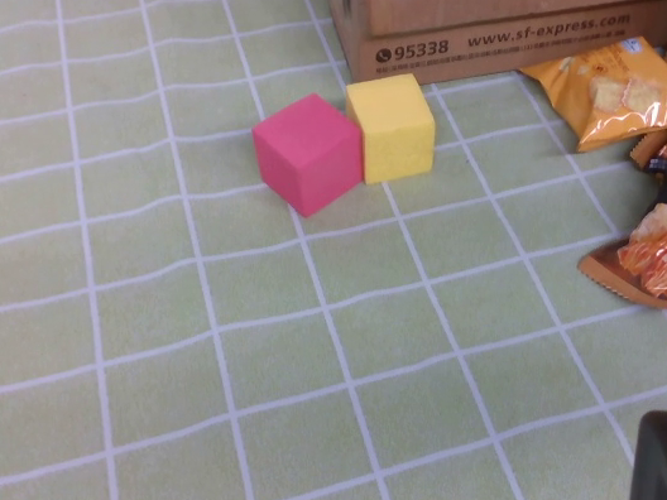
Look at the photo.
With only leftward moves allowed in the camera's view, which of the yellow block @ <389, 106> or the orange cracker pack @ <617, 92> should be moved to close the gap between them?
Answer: The orange cracker pack.
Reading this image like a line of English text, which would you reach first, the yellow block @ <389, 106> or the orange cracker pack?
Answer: The yellow block.
